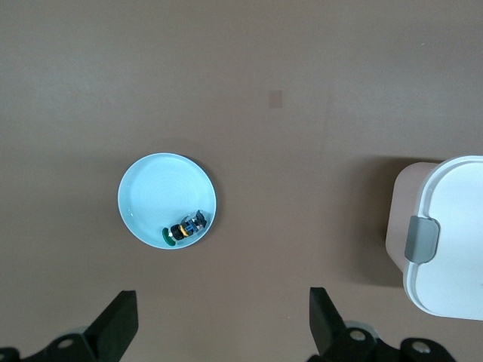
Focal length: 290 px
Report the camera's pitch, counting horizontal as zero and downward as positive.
79 degrees.
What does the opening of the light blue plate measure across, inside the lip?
17.5 cm.
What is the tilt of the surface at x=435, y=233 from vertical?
89 degrees.
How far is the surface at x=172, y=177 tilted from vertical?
88 degrees.
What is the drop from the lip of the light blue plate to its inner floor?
1.8 cm.
